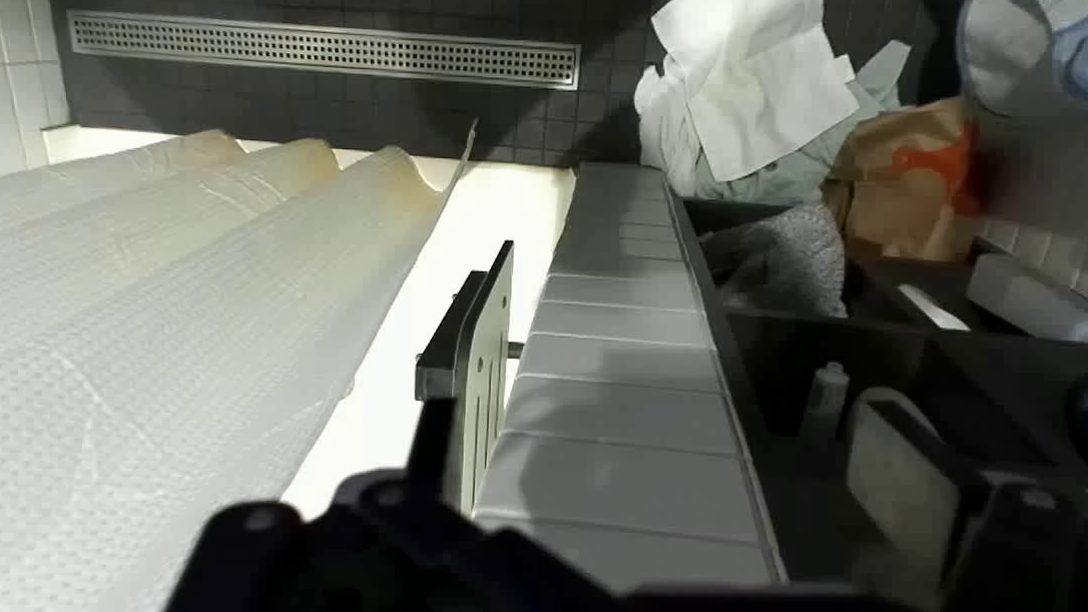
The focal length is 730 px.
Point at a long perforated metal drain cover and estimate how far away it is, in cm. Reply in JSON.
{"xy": [324, 51], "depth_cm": 129.4}
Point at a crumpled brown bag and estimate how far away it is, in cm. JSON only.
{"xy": [910, 189], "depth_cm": 97.0}
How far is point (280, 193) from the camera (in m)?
1.060
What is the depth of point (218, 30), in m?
1.313
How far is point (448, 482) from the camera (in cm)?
12.9
